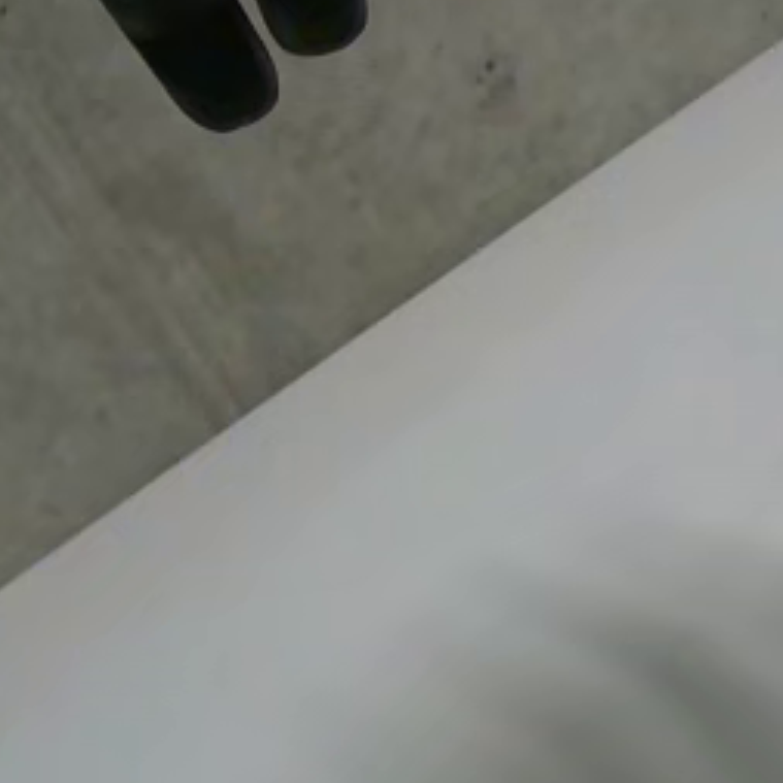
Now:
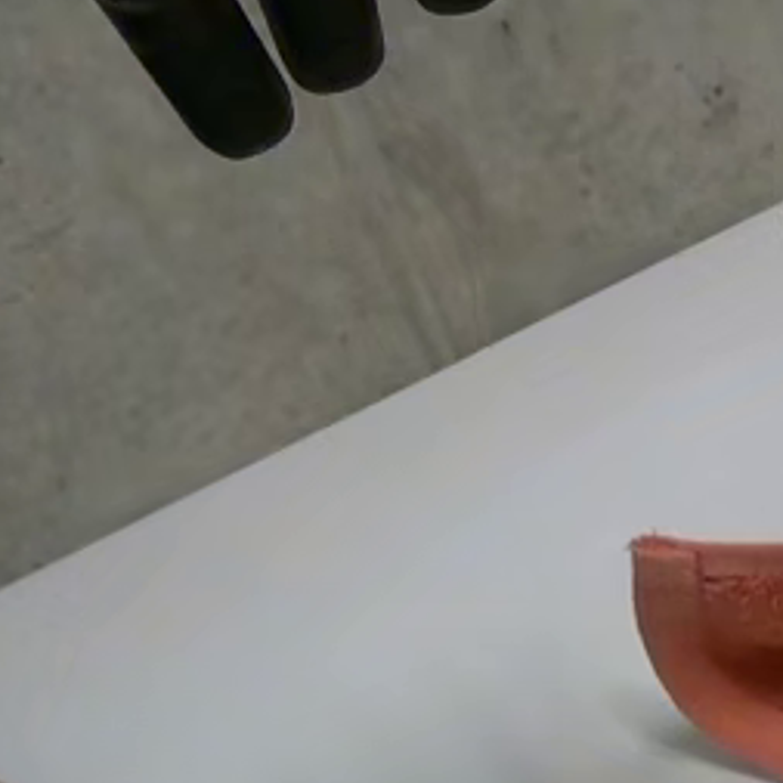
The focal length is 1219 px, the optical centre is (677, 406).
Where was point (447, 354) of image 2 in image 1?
[230, 409]
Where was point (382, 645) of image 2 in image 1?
[162, 771]
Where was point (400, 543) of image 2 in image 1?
[182, 641]
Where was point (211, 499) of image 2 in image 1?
out of view
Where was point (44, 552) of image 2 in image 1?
out of view
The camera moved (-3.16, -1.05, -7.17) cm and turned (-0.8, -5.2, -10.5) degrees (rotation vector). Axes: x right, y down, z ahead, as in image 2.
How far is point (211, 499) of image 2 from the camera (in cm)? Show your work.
In image 1: out of view, so can't triangulate
Estimated depth ≈ 60.4 cm
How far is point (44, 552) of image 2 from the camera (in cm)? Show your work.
In image 1: out of view, so can't triangulate
Estimated depth ≈ 59.3 cm
